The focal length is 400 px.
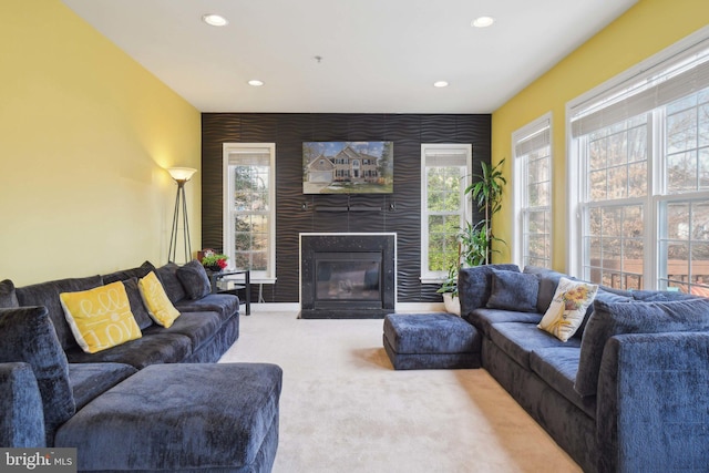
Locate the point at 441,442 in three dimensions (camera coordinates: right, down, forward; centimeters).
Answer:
(49, 116, 223)

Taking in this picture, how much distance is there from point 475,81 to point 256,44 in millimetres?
2401

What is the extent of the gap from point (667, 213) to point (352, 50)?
2815mm

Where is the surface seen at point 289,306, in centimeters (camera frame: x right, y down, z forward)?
(-93, 100, 569)

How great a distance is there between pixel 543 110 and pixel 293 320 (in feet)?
12.7

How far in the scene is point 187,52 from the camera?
12.0 feet

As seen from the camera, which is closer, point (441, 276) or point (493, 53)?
point (493, 53)

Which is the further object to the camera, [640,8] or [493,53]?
[493,53]

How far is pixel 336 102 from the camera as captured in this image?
5207 mm

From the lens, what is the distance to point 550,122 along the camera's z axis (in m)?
4.09

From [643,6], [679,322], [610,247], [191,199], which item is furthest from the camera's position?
[191,199]

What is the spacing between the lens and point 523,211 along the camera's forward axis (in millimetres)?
4863

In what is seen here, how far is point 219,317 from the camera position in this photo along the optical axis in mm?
3611

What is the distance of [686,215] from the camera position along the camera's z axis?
262cm

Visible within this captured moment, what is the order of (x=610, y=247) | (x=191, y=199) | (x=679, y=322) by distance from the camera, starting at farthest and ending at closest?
(x=191, y=199), (x=610, y=247), (x=679, y=322)

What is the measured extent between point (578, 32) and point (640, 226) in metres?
1.67

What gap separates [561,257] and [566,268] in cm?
16

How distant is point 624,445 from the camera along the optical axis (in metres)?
1.71

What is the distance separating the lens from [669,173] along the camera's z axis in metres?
2.74

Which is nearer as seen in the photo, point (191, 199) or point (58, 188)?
point (58, 188)

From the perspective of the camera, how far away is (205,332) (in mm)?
3186

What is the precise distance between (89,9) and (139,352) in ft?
8.22

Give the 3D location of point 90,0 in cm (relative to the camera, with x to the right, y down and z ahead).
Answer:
(-187, -167, 281)
